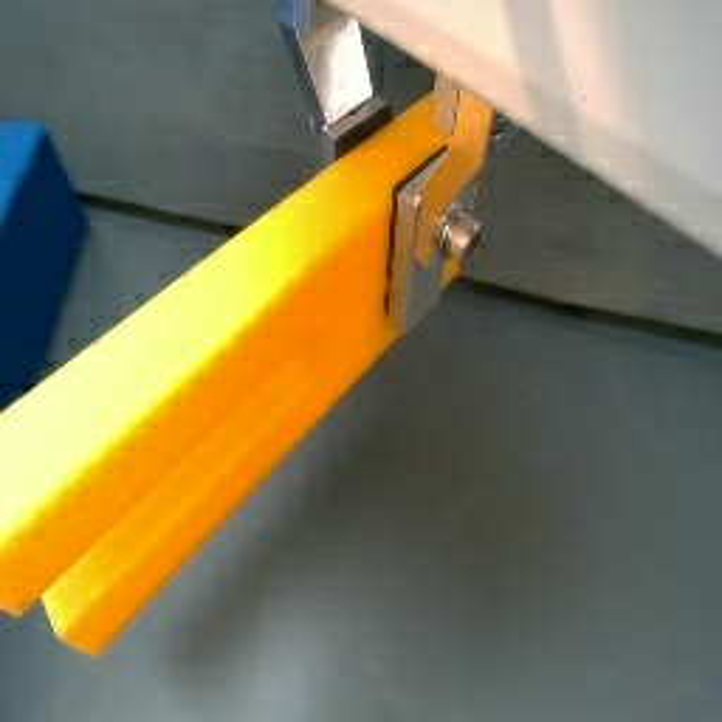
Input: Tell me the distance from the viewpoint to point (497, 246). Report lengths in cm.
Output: 23.1
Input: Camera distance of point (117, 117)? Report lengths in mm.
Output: 256
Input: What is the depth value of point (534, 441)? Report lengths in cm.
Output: 20.2
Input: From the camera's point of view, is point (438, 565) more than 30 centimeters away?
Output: No
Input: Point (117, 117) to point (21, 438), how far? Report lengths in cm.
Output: 21.7
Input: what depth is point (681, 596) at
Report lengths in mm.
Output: 172
